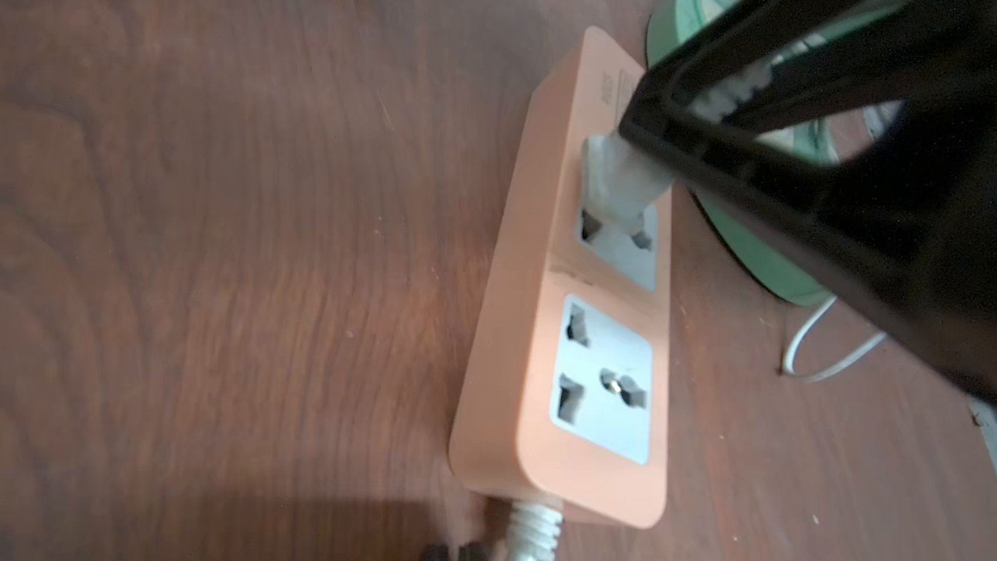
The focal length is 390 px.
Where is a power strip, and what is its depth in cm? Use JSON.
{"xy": [560, 423], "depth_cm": 8.6}
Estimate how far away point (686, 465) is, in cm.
15.5
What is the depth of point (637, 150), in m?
0.10
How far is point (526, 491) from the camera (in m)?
0.08
